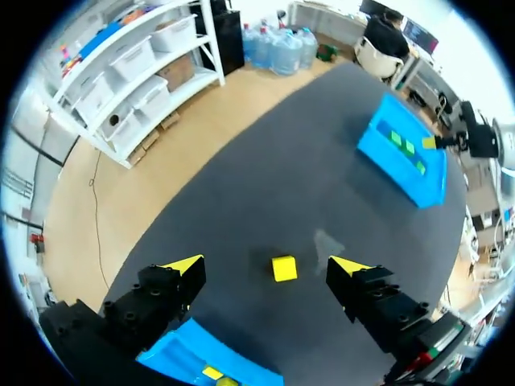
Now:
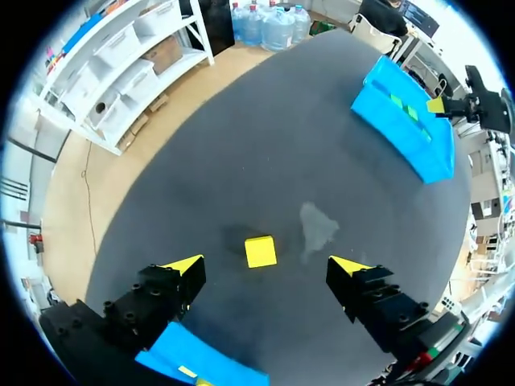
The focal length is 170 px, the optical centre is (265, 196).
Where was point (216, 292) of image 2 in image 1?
[242, 303]
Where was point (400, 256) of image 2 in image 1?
[396, 271]
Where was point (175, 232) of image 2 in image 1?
[207, 252]
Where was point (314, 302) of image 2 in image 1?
[323, 310]
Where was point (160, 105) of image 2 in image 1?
[171, 123]
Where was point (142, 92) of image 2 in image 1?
[154, 108]
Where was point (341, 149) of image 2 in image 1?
[347, 184]
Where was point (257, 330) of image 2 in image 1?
[275, 336]
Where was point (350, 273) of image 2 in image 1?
on the gripper
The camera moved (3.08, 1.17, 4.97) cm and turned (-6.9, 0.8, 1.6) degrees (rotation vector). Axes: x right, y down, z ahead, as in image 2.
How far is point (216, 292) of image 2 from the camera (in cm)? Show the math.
In image 1: (242, 303)
Lens distortion: too large to triangulate
Estimated depth ~ 19.4 cm
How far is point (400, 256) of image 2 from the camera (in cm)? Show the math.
In image 1: (396, 271)
Lens distortion: too large to triangulate
Estimated depth ~ 20.6 cm
